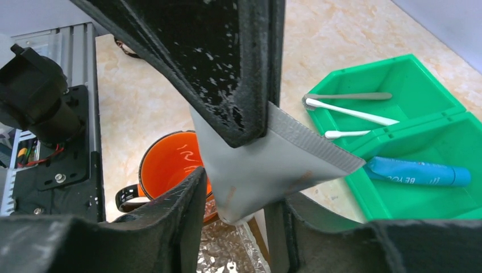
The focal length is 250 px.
From the camera's own point of view, is the blue tube at (385, 169) toward its left or right? right
If a robot misplaced the blue tube at (385, 169) onto the orange mug at (171, 158)'s location, which direction in the image fixes it, right or left? right
